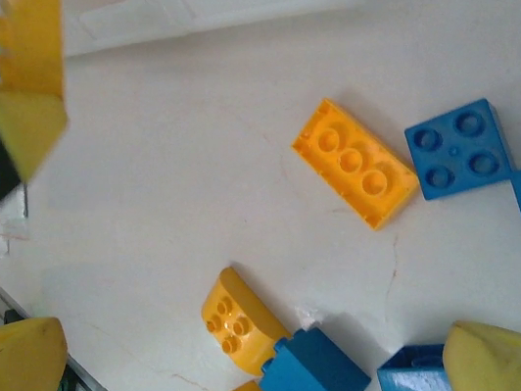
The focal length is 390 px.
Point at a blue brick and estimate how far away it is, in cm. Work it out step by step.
Location: (459, 150)
Endpoints: (447, 113), (471, 188)
Apparent size = √((471 − 447)² + (188 − 113)²) = 79 px
True size ≈ 3.0 cm
Depth = focal length × true size ÷ apparent size = 390 × 3.0 ÷ 79 = 14.8 cm
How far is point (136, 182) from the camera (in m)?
0.325
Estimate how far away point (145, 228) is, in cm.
31.8
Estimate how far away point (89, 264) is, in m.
0.384
